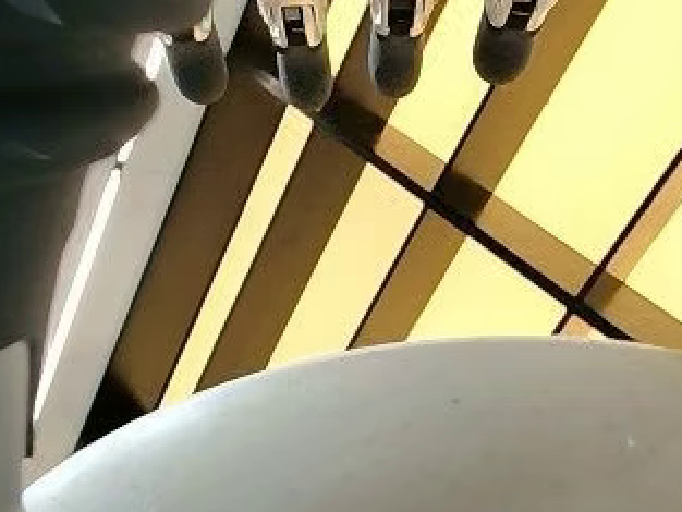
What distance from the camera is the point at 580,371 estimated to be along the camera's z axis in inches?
4.63

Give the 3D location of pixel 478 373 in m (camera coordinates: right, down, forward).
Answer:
(0.023, 0.020, 0.119)

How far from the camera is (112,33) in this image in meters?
0.064

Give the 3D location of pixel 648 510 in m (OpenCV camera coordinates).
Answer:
(0.046, 0.038, 0.105)

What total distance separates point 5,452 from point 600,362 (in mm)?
92

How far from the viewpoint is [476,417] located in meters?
0.113

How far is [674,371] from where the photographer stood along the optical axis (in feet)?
0.383

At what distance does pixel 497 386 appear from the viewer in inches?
4.59

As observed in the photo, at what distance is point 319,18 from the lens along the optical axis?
176 millimetres

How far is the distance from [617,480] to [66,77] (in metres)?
0.095

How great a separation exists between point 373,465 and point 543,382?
0.105ft

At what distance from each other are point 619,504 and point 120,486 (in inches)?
3.03

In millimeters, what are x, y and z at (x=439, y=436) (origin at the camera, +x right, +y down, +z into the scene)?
(16, 29, 112)

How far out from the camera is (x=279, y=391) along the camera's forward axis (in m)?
0.120

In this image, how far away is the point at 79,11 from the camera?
6.0 centimetres

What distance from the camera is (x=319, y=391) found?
0.119 metres
